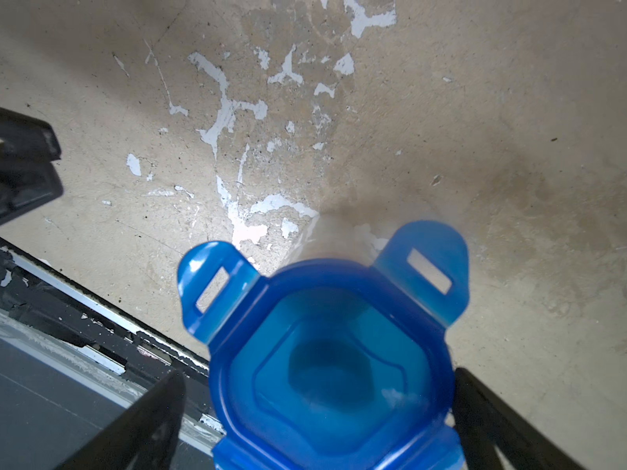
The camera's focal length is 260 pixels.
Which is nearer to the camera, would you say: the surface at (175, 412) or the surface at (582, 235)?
surface at (175, 412)

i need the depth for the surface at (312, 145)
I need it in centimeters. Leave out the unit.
21.6

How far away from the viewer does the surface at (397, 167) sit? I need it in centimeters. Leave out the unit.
21.6

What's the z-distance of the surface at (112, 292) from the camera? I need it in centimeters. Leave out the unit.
25.6

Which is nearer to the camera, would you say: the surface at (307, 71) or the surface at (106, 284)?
surface at (307, 71)

